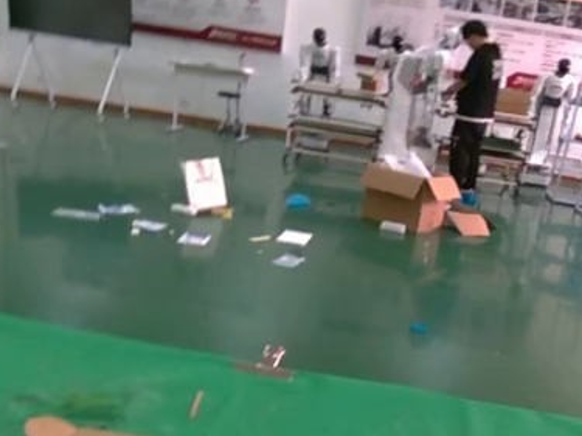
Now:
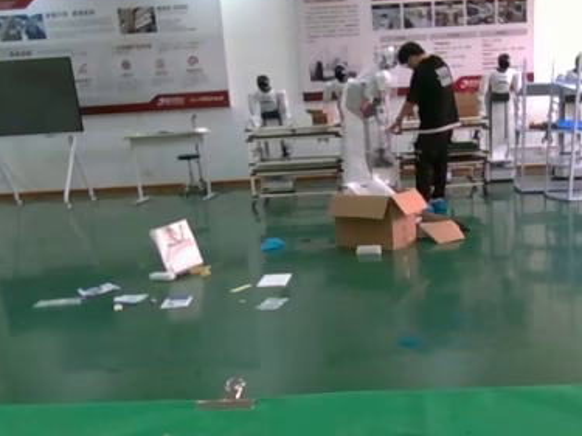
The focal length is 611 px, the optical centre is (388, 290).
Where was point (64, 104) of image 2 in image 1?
[116, 16]
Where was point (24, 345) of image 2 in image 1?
[35, 249]
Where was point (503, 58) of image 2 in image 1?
[564, 63]
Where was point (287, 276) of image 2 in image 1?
[308, 237]
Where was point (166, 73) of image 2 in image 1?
[224, 6]
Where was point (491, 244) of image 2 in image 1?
[510, 246]
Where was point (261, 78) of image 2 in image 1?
[318, 31]
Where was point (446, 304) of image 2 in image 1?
[459, 298]
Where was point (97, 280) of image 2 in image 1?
[117, 199]
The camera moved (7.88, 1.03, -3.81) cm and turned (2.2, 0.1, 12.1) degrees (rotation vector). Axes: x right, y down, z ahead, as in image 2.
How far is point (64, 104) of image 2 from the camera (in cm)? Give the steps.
Match in image 1: (116, 16)
Lens distortion: small
Corrected for the turn = (116, 16) rotated by (-2.2, -0.1, -12.1) degrees = (70, 105)
Parallax in x = 70 - 64 = 6 px, too small to triangulate
Depth ≈ 699.5 cm
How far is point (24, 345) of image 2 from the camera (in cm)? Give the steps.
Match in image 1: (35, 249)
Lens distortion: small
Corrected for the turn = (35, 249) rotated by (-2.2, -0.1, -12.1) degrees = (35, 347)
Parallax in x = 35 - 24 = 11 px
Pixels from centre = 35 - 388 = -353 px
Depth = (focal length · move right - pixels from centre · move ahead) / parallax = (611 · 7.88 - (-353) · (-3.81)) / 11 = (4814.68 - 1344.93) / 11 = 3469.75 / 11 = 315.4 cm
